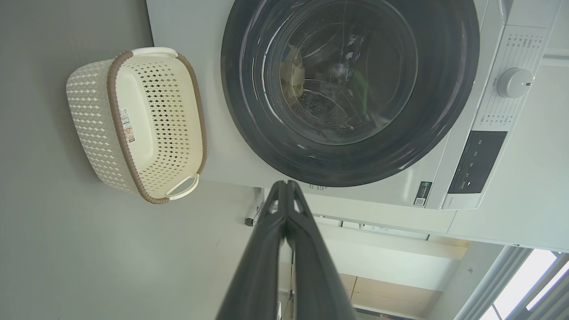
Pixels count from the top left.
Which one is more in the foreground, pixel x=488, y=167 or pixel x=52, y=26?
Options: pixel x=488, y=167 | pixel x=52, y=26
pixel x=52, y=26
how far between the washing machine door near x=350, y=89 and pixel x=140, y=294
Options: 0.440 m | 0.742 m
0.742 m
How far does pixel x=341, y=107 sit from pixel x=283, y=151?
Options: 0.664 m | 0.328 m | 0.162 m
0.162 m
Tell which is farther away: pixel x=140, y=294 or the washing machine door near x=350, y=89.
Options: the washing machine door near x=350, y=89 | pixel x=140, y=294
pixel x=140, y=294
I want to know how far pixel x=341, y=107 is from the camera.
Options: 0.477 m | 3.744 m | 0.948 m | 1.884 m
0.477 m
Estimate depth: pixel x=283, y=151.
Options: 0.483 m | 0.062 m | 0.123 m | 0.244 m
0.483 m
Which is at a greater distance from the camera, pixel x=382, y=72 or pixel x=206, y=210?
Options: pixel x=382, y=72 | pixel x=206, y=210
pixel x=206, y=210
